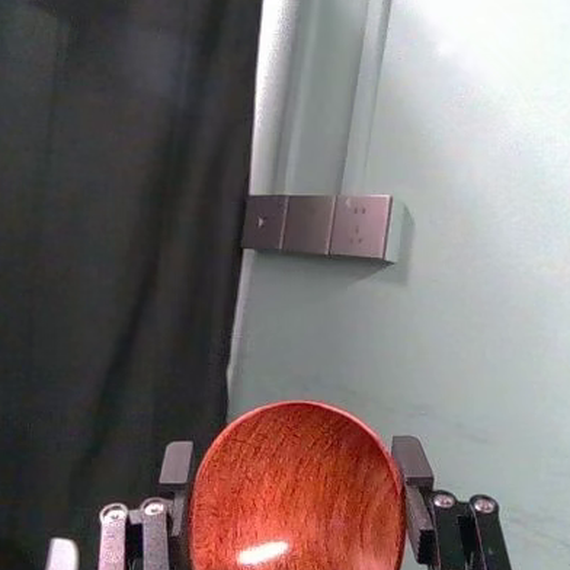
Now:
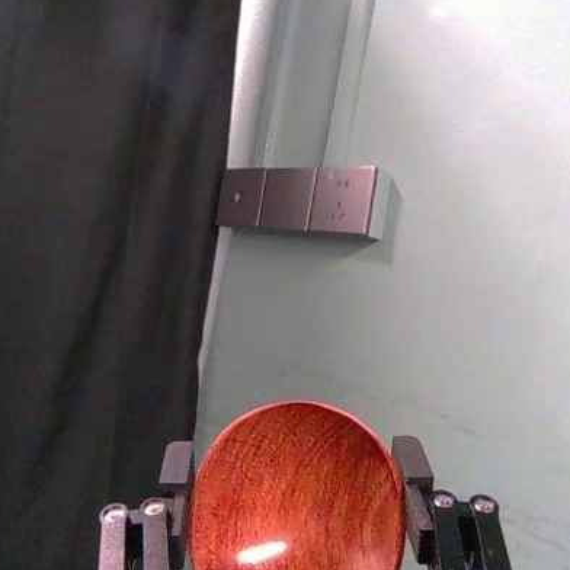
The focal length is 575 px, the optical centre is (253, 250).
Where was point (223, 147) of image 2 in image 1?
[246, 172]
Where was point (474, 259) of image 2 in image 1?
[483, 280]
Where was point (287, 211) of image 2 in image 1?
[308, 235]
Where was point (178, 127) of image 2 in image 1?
[204, 157]
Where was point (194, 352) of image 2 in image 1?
[222, 365]
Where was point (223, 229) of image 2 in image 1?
[247, 251]
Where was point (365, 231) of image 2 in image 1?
[382, 255]
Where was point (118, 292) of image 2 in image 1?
[153, 313]
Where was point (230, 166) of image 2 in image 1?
[253, 193]
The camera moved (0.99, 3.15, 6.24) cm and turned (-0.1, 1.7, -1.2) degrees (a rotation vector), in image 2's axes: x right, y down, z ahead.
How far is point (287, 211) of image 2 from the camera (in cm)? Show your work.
Same point in image 1: (308, 235)
Lens distortion: small
Corrected for the turn = (308, 235) rotated by (0.1, -1.7, 1.2) degrees = (291, 235)
Shift in y = 235 - 211 = 24 px
Pixels from centre = 235 - 250 = -15 px
Depth = (focal length * move down - pixels from centre * move ahead) / shift = (575 * 3.15 - (-15) * 6.24) / 24 = (1811.25 - (-93.6)) / 24 = 1904.85 / 24 = 79.4 cm
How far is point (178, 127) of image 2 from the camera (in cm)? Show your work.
Same point in image 1: (204, 157)
Lens distortion: small
Corrected for the turn = (204, 157) rotated by (0.1, -1.7, 1.2) degrees = (189, 155)
Shift in y = 155 - 127 = 28 px
Pixels from centre = 155 - 250 = -95 px
Depth = (focal length * move down - pixels from centre * move ahead) / shift = (575 * 3.15 - (-95) * 6.24) / 28 = (1811.25 - (-592.8)) / 28 = 2404.05 / 28 = 85.9 cm
